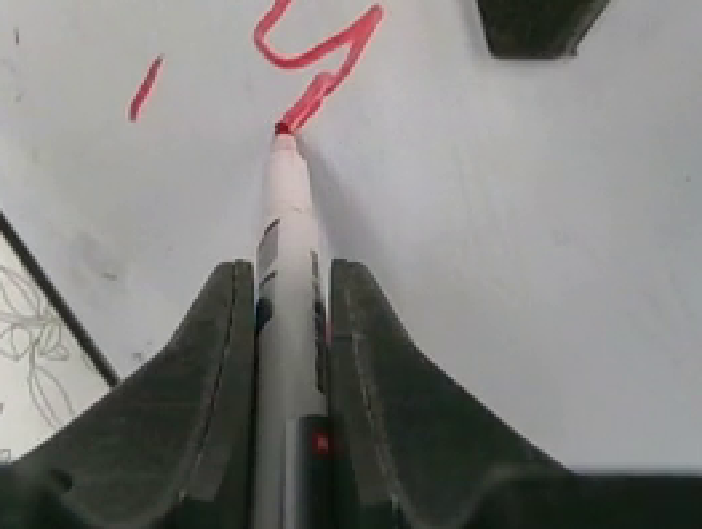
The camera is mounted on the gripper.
which nearer the point at <588, 348> vs the point at <20, 62> = point at <588, 348>
the point at <441, 340> camera range (millimetres) = 190
distance to the point at <265, 14> minus distance to the point at <439, 450> (millimetres) = 98
